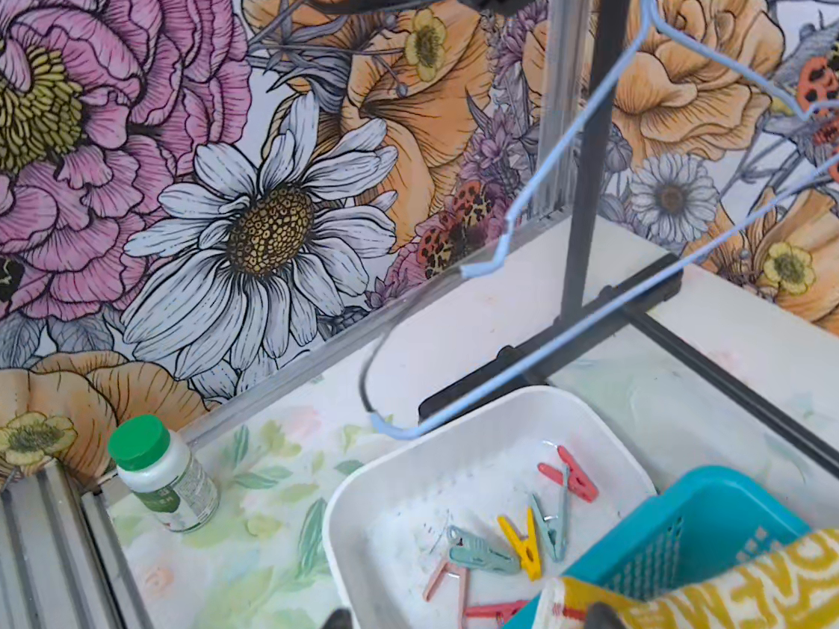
real length of the small bottle? Round it. Reply in plain English. Answer: I'd guess 0.11 m.
Checking: how far is the small bottle located at <163, 473> from the teal basket located at <716, 520>? Round it. Reply in plain English. Answer: It comes to 0.42 m.
Looking at this photo, what's the depth of the teal basket? Round it. Reply in plain English. Answer: It's 0.36 m away.
